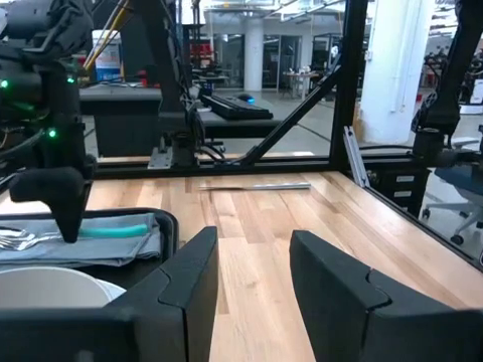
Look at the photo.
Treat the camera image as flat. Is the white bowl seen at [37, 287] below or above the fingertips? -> In the camera image, the white bowl seen at [37, 287] is below the fingertips.
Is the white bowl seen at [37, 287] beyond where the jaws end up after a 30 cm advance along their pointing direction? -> No
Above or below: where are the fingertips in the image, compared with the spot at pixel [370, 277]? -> In the image, the fingertips are above the spot at pixel [370, 277].
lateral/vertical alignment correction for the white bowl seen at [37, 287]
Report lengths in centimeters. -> Move the gripper 17.2 cm left and 12.3 cm down.
